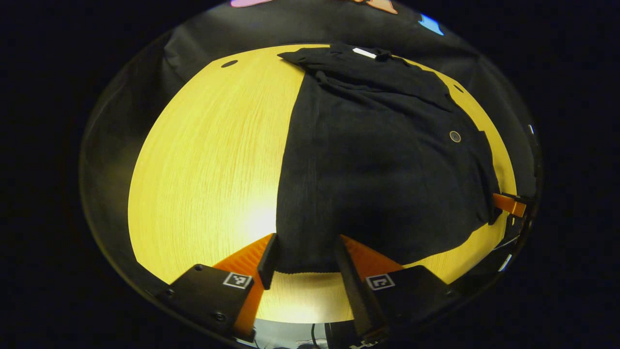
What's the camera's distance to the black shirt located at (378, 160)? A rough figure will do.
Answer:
It's 6 in away.
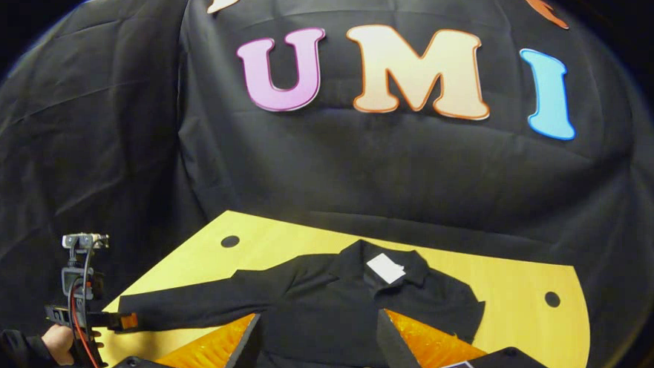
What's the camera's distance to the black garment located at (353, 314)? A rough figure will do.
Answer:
It's 14 in away.
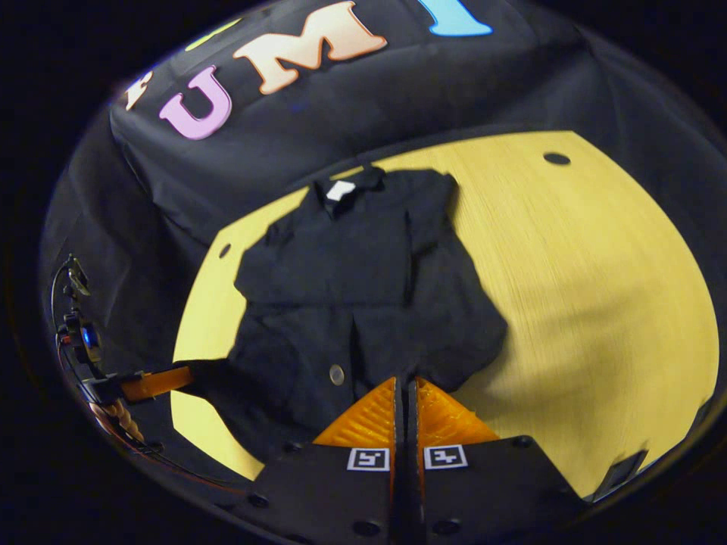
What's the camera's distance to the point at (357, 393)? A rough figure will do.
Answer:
It's 9 in away.
